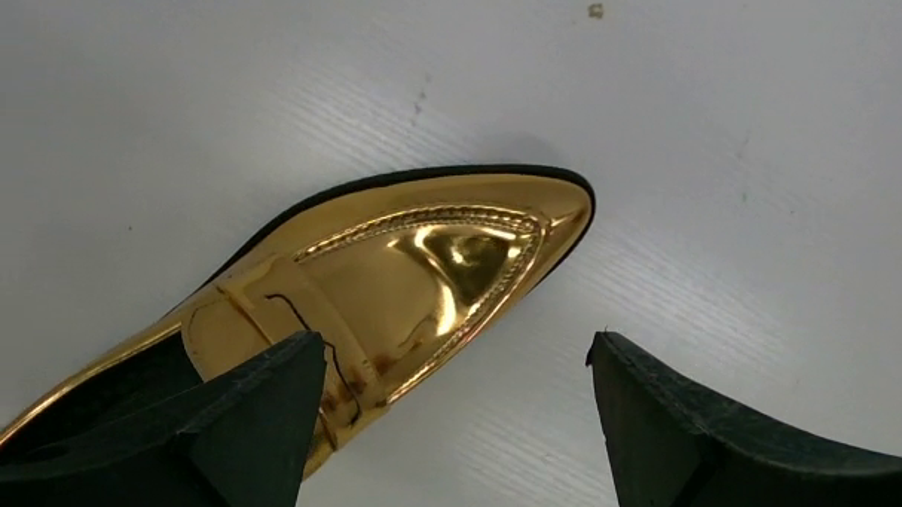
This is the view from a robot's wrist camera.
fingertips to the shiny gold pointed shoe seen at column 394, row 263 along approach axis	8.2 cm
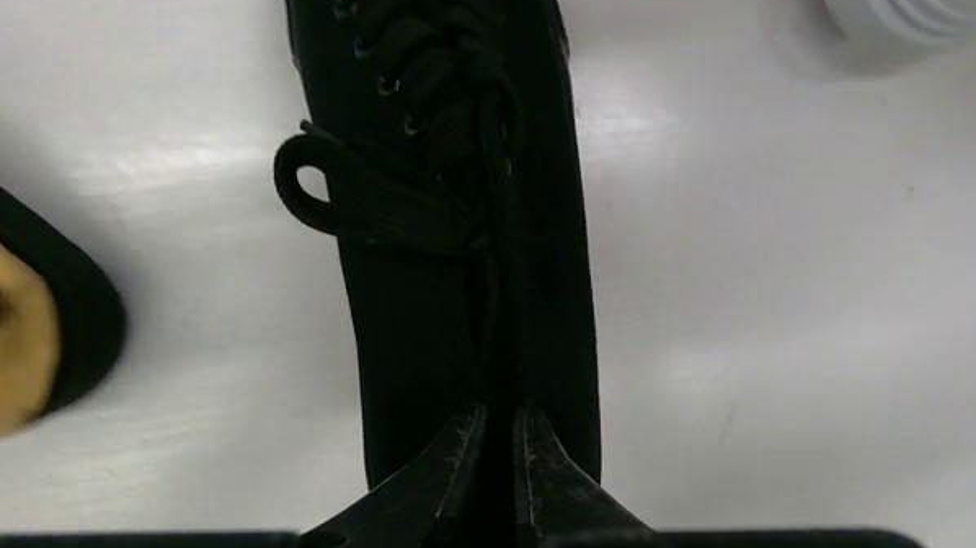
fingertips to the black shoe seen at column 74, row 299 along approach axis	6.1 cm
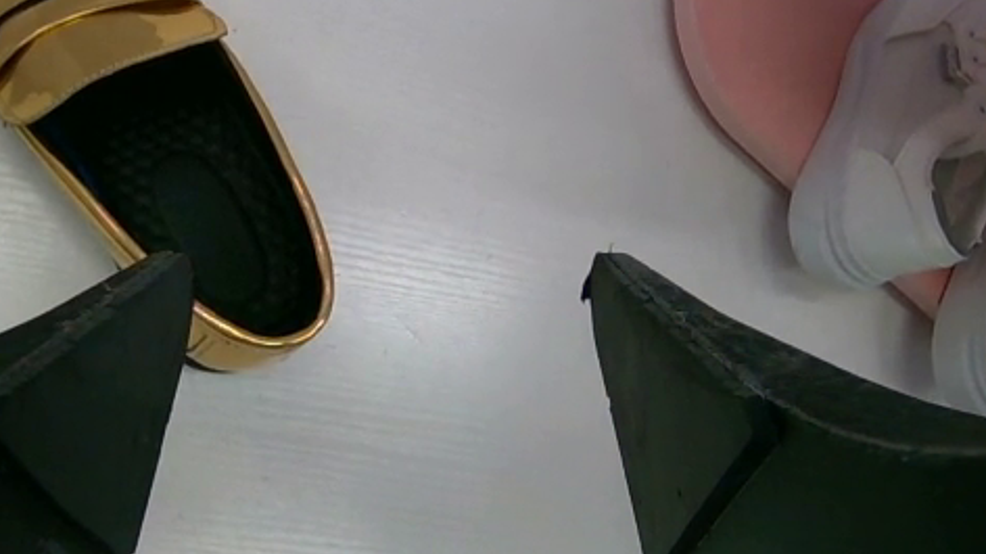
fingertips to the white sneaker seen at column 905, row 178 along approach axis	18.4 cm
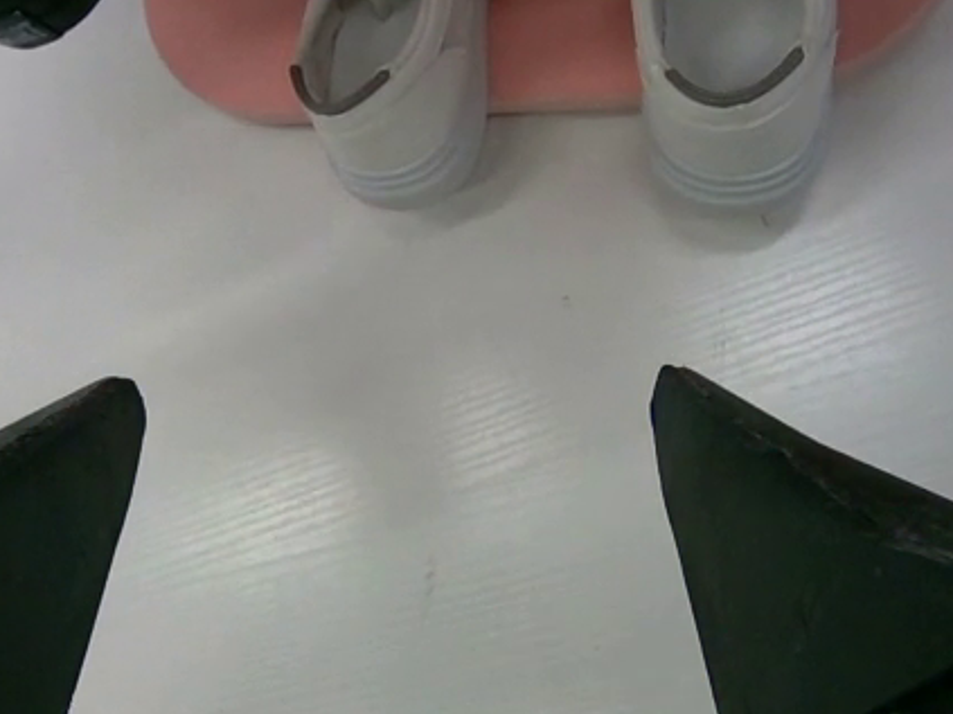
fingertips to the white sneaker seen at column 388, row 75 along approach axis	18.4 cm
